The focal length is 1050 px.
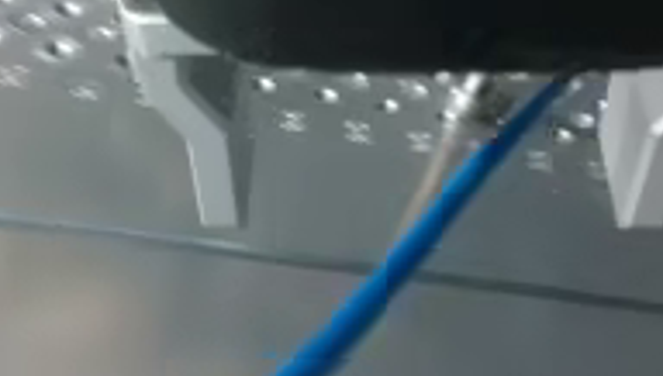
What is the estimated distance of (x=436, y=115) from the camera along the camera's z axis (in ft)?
1.085

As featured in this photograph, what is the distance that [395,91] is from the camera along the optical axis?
33.4 cm

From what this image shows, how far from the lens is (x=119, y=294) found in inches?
9.78

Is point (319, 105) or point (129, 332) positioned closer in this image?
point (129, 332)

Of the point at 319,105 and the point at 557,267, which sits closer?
the point at 557,267

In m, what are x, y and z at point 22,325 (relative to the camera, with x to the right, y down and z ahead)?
(-0.068, 0.030, 0.236)

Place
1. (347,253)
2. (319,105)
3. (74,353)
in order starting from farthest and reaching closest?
(319,105) → (347,253) → (74,353)

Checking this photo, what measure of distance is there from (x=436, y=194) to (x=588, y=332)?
58 mm

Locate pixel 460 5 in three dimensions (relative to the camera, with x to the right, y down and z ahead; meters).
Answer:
(0.011, -0.015, 0.086)

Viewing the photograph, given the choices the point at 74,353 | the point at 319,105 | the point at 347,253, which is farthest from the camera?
the point at 319,105

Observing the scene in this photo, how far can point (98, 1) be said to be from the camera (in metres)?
0.328

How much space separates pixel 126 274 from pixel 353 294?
57mm

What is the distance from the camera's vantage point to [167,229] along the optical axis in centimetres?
26.7

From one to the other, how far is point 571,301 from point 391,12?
0.214 meters

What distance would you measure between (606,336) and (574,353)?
0.043 feet

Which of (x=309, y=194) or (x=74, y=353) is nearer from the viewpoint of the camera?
(x=74, y=353)

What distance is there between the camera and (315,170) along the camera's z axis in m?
0.297

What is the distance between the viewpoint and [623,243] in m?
0.310

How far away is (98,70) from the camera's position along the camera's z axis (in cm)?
30.4

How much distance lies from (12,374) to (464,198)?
138mm

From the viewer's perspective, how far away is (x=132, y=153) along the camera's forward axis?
283 millimetres

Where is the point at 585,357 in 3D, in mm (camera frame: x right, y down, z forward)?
(66, 44, 273)
